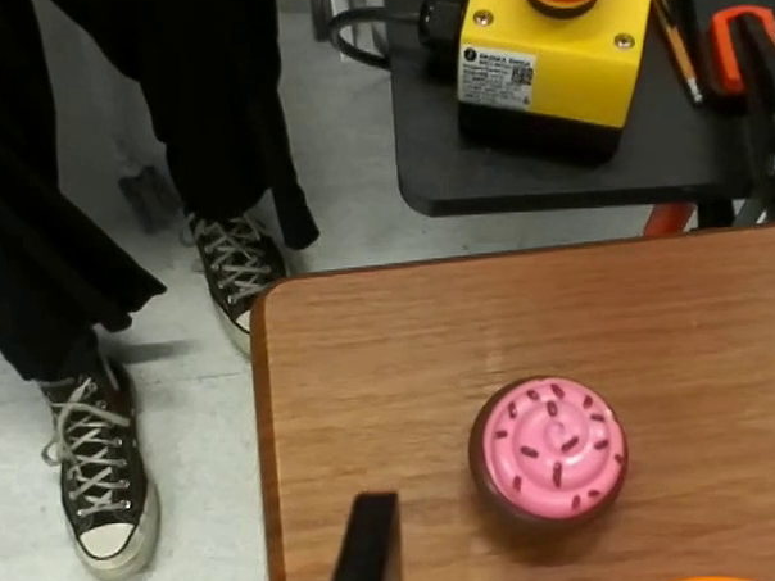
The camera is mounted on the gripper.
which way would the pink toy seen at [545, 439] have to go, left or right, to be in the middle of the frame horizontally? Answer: Left
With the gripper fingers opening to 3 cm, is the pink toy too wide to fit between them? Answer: Yes
